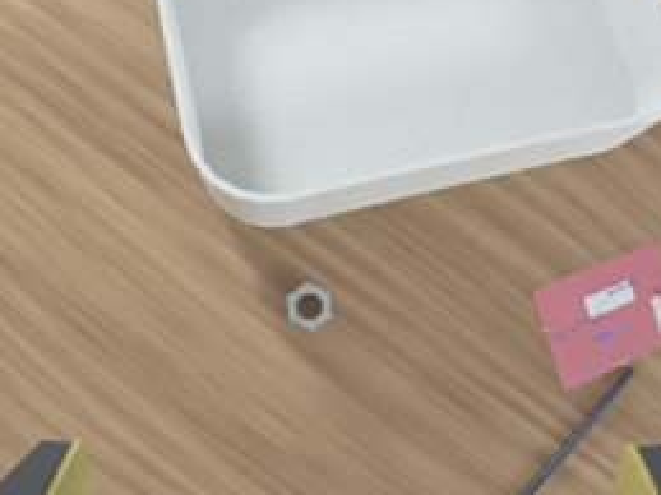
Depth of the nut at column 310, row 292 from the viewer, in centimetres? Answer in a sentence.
In this image, the depth of the nut at column 310, row 292 is roughly 28.1 centimetres.

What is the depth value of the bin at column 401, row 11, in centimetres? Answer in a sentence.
In camera coordinates, the bin at column 401, row 11 has a depth of 31.3 centimetres.

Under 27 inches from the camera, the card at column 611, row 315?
yep

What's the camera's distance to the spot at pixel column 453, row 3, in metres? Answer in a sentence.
The distance from the camera to the spot at pixel column 453, row 3 is 0.316 metres.

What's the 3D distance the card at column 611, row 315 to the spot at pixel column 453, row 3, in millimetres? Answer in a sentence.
The distance from the card at column 611, row 315 to the spot at pixel column 453, row 3 is 186 millimetres.

